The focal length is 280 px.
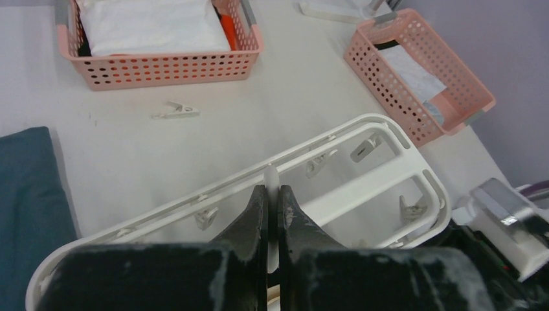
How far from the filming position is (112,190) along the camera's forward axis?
39.4cm

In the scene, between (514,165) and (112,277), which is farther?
(514,165)

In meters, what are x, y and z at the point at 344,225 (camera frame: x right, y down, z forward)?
(0.112, 0.116, 0.474)

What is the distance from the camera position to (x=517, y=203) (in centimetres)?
21.7

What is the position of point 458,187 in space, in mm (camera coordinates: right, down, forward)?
(375, 65, 581)

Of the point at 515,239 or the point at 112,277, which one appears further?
the point at 515,239

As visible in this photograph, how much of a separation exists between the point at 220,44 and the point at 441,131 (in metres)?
0.430

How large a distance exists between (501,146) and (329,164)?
0.478 metres

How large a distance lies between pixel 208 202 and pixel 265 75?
0.373 m

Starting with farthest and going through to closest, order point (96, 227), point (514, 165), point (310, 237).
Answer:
point (514, 165) → point (96, 227) → point (310, 237)

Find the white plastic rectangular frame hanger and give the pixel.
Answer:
[362, 188]

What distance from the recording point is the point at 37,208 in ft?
1.089

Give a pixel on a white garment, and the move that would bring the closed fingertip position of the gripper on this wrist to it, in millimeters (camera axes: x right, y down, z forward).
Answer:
(152, 26), offset (-201, -227, 296)

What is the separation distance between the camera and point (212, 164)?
17.82 inches

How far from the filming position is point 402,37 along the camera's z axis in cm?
70.9

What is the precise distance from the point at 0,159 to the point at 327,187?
0.459 meters

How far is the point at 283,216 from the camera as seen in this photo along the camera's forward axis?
0.100 m

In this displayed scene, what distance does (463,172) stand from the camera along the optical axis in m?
0.603

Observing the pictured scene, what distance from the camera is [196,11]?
0.485 m
